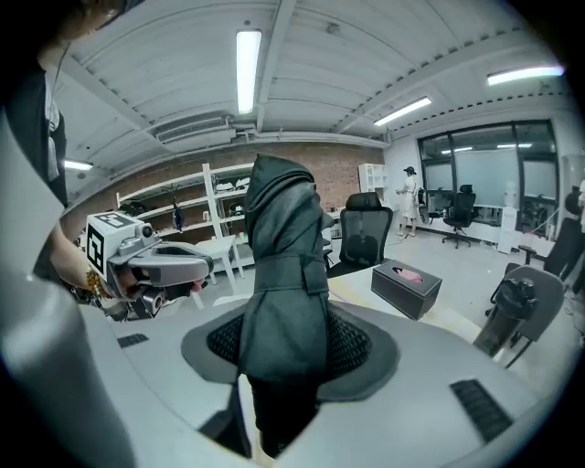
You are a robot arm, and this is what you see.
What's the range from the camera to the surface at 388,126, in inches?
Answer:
110.6 in
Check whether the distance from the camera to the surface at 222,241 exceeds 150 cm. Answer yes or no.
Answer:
Yes
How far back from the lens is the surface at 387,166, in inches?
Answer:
145.5 in
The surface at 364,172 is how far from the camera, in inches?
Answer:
134.1 in
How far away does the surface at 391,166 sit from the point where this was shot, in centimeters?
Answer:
356.7 cm
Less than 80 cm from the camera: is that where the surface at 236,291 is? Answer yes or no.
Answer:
No
